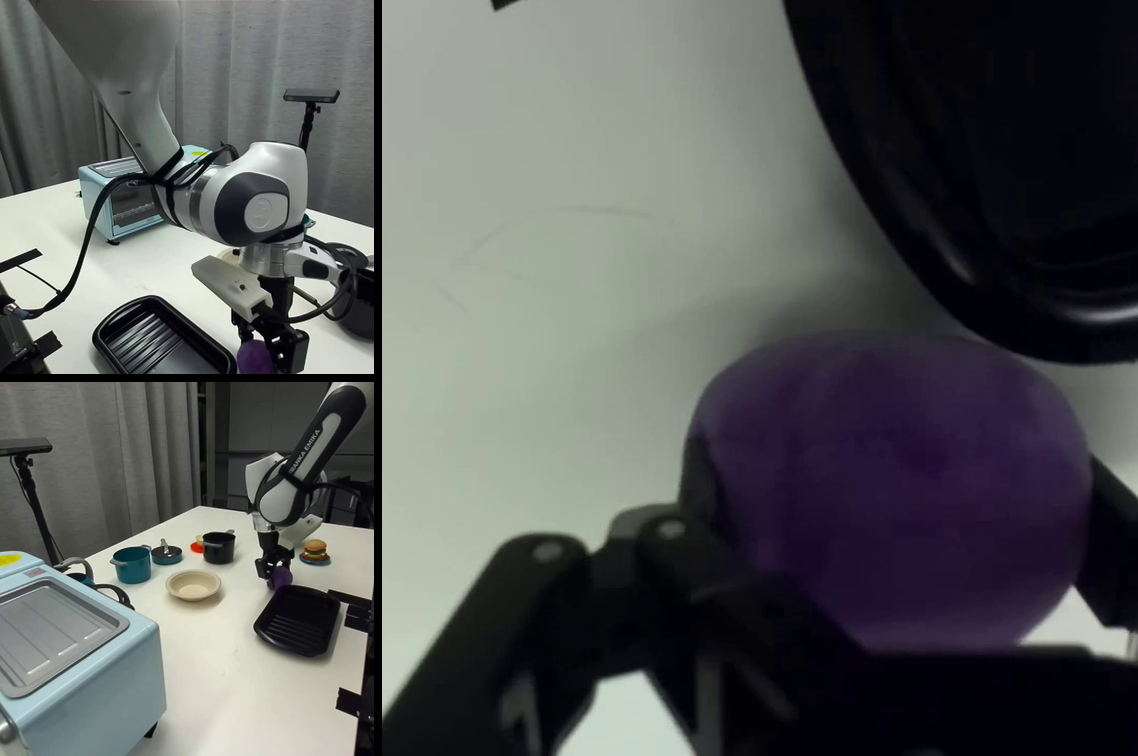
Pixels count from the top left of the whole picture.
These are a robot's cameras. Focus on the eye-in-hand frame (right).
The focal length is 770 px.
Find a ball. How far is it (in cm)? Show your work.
Location: (893, 453)
Opposite edges: (724, 492), (1091, 492)
Size in pixels = 1091 − 724 = 367 px
Real size ≈ 6.3 cm
Depth = focal length × real size / size in pixels = 770 × 6.3 / 367 = 13.2 cm
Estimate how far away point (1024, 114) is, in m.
0.161
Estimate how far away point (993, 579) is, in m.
0.127
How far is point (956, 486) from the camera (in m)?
0.127
